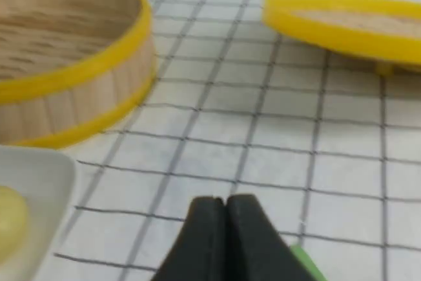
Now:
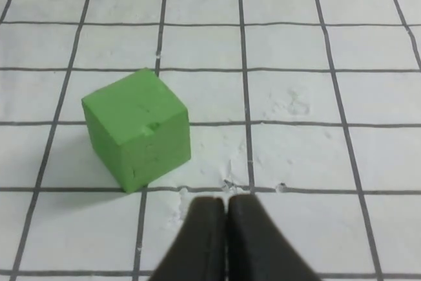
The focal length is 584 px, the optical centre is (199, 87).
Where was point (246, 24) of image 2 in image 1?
[388, 198]
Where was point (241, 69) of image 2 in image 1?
[381, 245]
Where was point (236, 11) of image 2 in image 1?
[379, 183]
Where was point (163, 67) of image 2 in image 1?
[307, 233]
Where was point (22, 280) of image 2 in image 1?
out of view
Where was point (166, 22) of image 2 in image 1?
[312, 188]
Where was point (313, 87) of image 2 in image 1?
out of view
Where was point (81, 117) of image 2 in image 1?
hidden
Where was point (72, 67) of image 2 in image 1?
hidden
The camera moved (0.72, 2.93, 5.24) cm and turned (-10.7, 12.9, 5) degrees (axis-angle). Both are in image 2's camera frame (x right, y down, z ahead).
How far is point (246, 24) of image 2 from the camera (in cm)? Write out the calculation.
In image 1: (388, 198)
Lens distortion: small
Corrected for the turn = (388, 198) rotated by (10.7, -12.9, -5) degrees = (252, 75)
Parallax in y = 75 - 24 = 51 px
Pixels from centre = 75 - 87 = -12 px
Depth = (focal length * move down - pixels from centre * move ahead) / parallax = (584 * 2.93 - (-12) * 5.24) / 51 = (1711.12 - (-62.88)) / 51 = 1774 / 51 = 34.8 cm
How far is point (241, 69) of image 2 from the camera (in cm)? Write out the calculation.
In image 1: (381, 245)
Lens distortion: small
Corrected for the turn = (381, 245) rotated by (10.7, -12.9, -5) degrees = (248, 118)
Parallax in y = 118 - 69 = 49 px
Pixels from centre = 118 - 87 = 31 px
Depth = (focal length * move down - pixels from centre * move ahead) / parallax = (584 * 2.93 - 31 * 5.24) / 49 = (1711.12 - 162.44) / 49 = 1548.68 / 49 = 31.6 cm
